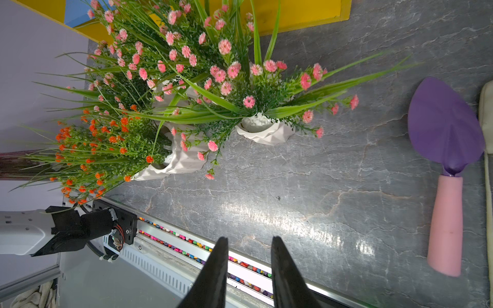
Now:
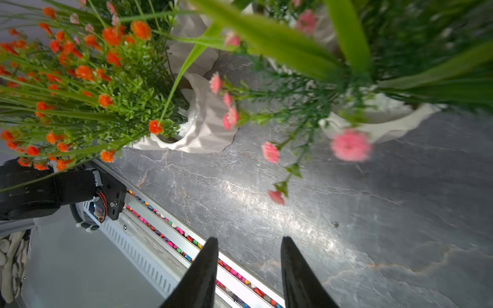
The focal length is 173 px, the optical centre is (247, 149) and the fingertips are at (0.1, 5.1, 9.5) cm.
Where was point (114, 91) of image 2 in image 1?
[126, 144]
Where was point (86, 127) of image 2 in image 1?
[113, 166]
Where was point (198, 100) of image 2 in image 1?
[175, 138]
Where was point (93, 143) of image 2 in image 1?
[116, 176]
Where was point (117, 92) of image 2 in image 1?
[127, 145]
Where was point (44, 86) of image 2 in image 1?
[87, 150]
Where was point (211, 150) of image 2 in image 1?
[192, 168]
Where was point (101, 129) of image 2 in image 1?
[121, 167]
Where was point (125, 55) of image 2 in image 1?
[130, 125]
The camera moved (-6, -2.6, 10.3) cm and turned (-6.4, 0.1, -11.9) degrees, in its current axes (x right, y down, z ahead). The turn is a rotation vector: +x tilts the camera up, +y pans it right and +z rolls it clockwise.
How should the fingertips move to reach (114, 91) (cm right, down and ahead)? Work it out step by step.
In image 1: (126, 144)
Lens distortion: small
With the camera's turn undone = (126, 144) rotated by (6.4, -0.1, 11.9) degrees = (129, 99)
Parallax in x = 129 - 114 = 15 px
Pixels from centre = 129 - 247 = -118 px
Depth = (focal length * move right - pixels from centre * move ahead) / parallax = (173 * (-6) - (-118) * 10.3) / 15 = (-1038 - (-1215.4)) / 15 = 177.4 / 15 = 11.8 cm
Right of the camera ≈ -9.1 cm
Down from the camera ≈ -3.7 cm
Offset = (right, down, depth) - fingertips = (-9.1, -3.7, 11.8) - (0.1, 5.1, 9.5) = (-9.2, -8.8, 2.3) cm
Between the fingers? no
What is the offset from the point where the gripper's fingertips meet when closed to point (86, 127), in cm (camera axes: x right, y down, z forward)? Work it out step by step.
In image 1: (113, 166)
Lens distortion: small
With the camera's turn undone = (113, 166) rotated by (6.4, -0.1, 11.9) degrees = (113, 119)
Parallax in x = 113 - 86 = 27 px
Pixels from centre = 113 - 247 = -134 px
Depth = (focal length * move right - pixels from centre * move ahead) / parallax = (173 * (-6) - (-134) * 10.3) / 27 = (-1038 - (-1380.2)) / 27 = 342.2 / 27 = 12.7 cm
Right of the camera = (x - centre x) * depth / focal length = (86 - 247) * 12.7 / 173 = -11.8 cm
Down from the camera = (y - centre y) * depth / focal length = (127 - 149) * 12.7 / 173 = -1.6 cm
Offset = (right, down, depth) - fingertips = (-11.8, -1.6, 12.7) - (0.1, 5.1, 9.5) = (-11.9, -6.7, 3.2) cm
Between the fingers? no
